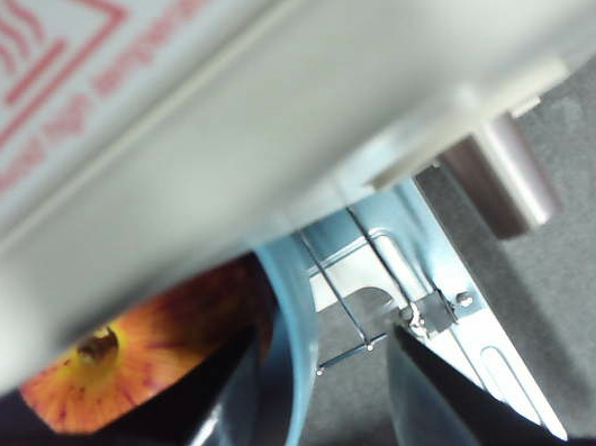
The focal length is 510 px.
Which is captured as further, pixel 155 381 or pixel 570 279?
pixel 570 279

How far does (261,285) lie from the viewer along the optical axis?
0.141 metres

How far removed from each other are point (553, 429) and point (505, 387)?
2.3 centimetres

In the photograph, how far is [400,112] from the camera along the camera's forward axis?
0.142 ft

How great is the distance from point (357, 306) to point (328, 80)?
22.9cm

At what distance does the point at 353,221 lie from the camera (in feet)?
0.698

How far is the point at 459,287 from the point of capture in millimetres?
197

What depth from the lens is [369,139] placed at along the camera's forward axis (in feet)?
0.148

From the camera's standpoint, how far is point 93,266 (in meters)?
0.052

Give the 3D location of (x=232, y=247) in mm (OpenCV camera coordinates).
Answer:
(-8, 3, 64)

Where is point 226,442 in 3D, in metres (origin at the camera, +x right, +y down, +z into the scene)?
(-0.014, 0.042, 0.096)

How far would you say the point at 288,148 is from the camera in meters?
0.045

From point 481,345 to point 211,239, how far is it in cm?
17.3

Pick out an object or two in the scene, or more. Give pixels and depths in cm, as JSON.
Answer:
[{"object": "apple", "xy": [127, 360], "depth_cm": 12.8}]

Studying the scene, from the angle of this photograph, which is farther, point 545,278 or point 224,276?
point 545,278

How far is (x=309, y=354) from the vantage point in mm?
132

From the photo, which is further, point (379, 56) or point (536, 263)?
point (536, 263)

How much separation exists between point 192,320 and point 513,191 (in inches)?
3.40
